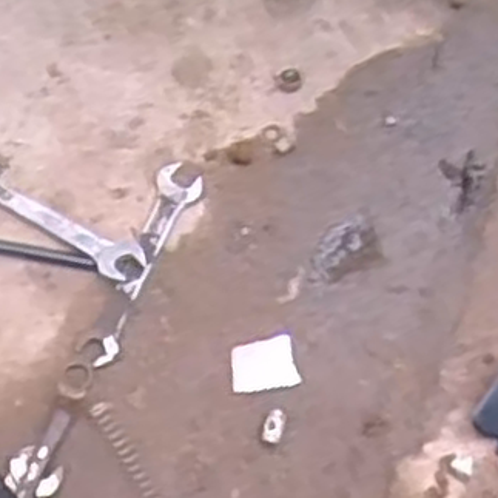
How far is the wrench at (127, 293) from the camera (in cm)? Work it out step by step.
Edge pixels: (199, 175), (96, 369)
Actual span parallel to the image plane: about 15.4 cm
Apparent span = sqrt((199 - 96)^2 + (369 - 175)^2) = 220 px
Focal length: about 1060 px
Distance from the camera = focal length * actual span / apparent span = 1060 * 15.4 / 220 = 74.2 cm
